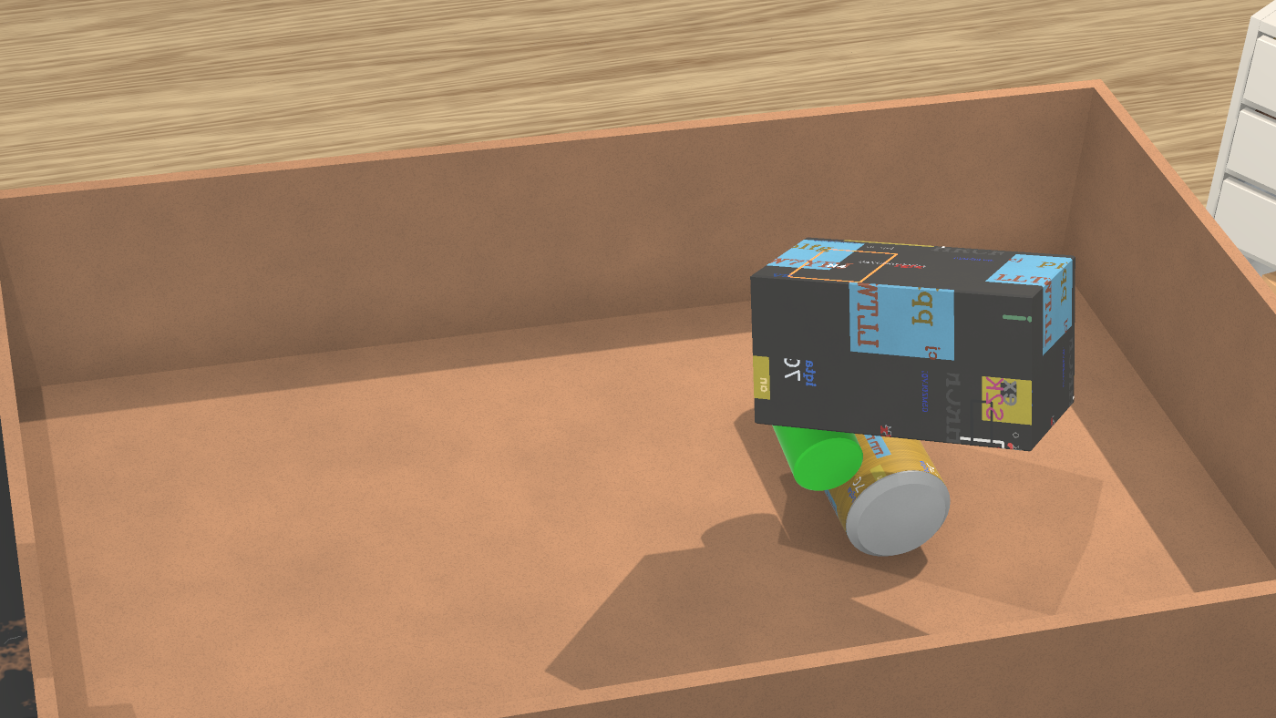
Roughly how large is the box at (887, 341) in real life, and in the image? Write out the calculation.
Real size: about 14.6 cm
Edge pixels: (752, 332), (1074, 354)
Size in pixels = sqrt((1074 - 752)^2 + (354 - 332)^2) = 323 px
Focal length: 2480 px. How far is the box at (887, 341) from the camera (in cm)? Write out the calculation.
Depth = focal length * real size / size in pixels = 2480 * 14.6 / 323 = 112.1 cm
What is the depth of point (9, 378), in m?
1.094
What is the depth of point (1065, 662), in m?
1.019
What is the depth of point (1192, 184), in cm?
313.0
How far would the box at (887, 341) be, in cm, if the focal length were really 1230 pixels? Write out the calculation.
Depth = focal length * real size / size in pixels = 1230 * 14.6 / 323 = 55.6 cm
